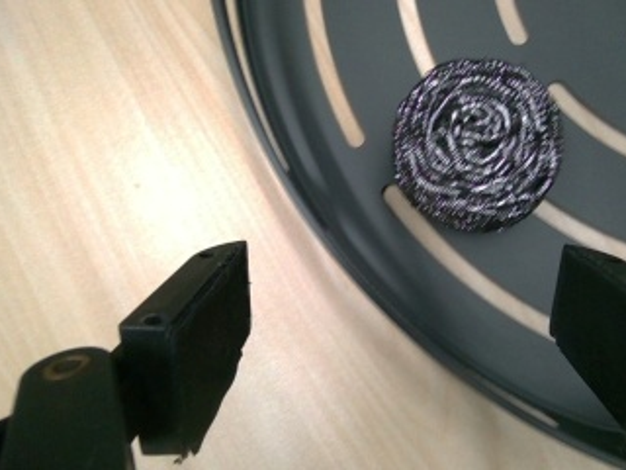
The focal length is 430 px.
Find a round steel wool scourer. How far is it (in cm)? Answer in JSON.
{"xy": [476, 124], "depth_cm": 14.1}
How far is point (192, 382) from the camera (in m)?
0.071
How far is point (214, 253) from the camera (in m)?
0.092
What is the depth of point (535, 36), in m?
0.177
